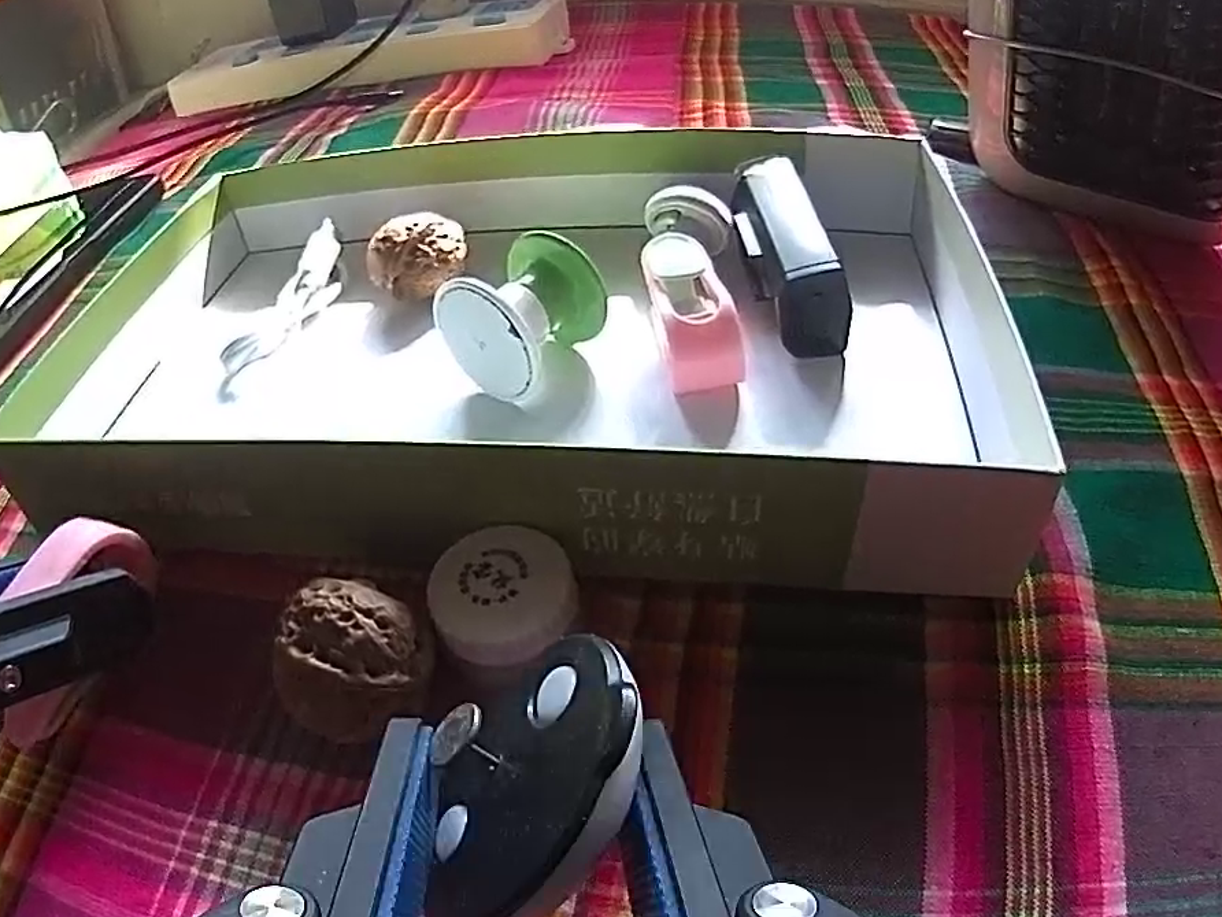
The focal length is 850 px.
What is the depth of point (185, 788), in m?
0.154
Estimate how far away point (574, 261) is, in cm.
20.0
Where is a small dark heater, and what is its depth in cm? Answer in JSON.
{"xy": [1126, 40], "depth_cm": 18.1}
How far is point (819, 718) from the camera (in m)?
0.143
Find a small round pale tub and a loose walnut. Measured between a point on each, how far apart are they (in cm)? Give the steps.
Small round pale tub: at (503, 591), depth ≈ 15.1 cm
Loose walnut: at (345, 643), depth ≈ 14.1 cm
Difference in the image plane ≈ 2.8 cm
Depth difference = 15.1 - 14.1 = 1.0 cm
Total distance = sqrt(difference in the image plane^2 + depth difference^2) = sqrt(2.8^2 + 1.0^2) = 3.0 cm
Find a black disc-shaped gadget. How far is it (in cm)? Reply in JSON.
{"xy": [530, 801], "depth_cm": 9.9}
